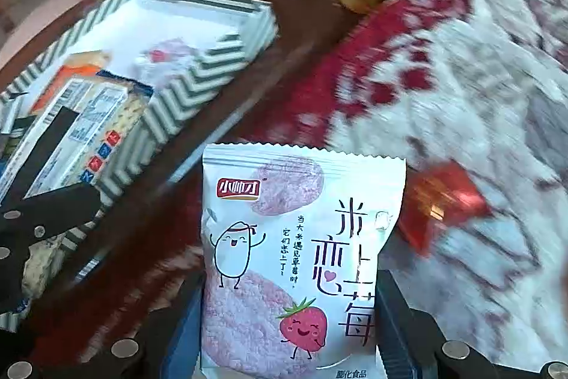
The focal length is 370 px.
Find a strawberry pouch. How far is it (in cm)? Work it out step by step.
Position in the image: (299, 261)
Endpoints: (204, 262), (375, 279)
Span in pixels = √((375 − 204)² + (279 − 262)²) = 172 px
Real span ≈ 5.2 cm
Depth = focal length × real span ÷ span in pixels = 370 × 5.2 ÷ 172 = 11.2 cm
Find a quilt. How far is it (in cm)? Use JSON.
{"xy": [503, 87], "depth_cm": 25.9}
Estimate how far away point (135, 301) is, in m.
0.23
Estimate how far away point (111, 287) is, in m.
0.23
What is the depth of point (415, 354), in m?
0.07
